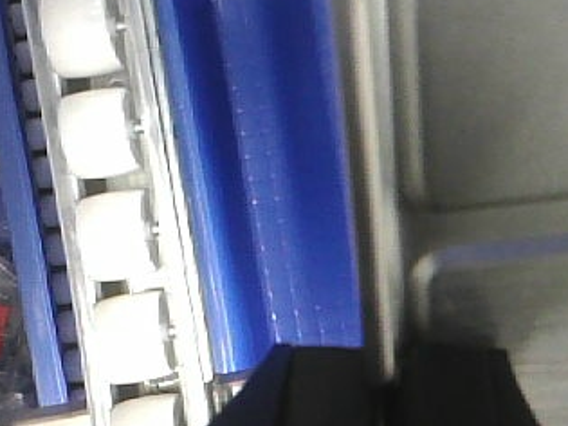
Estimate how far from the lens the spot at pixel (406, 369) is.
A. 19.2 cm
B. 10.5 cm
B
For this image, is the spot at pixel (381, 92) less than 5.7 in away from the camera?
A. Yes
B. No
A
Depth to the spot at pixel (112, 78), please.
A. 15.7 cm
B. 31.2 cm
B
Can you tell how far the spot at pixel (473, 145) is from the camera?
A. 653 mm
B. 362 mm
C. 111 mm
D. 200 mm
C
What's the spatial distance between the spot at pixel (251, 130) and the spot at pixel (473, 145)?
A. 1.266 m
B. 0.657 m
B
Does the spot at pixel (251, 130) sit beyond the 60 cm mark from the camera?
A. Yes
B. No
A
